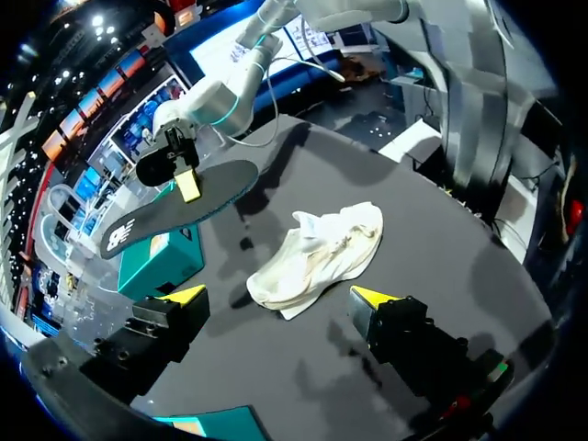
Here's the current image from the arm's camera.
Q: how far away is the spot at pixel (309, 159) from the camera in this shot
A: 0.614 meters
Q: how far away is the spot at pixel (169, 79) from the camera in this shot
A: 3.935 meters
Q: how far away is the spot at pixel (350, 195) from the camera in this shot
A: 0.462 meters
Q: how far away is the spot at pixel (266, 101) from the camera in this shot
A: 2.269 meters
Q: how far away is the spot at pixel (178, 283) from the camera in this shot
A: 0.504 meters
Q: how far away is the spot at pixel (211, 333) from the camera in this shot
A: 0.379 meters
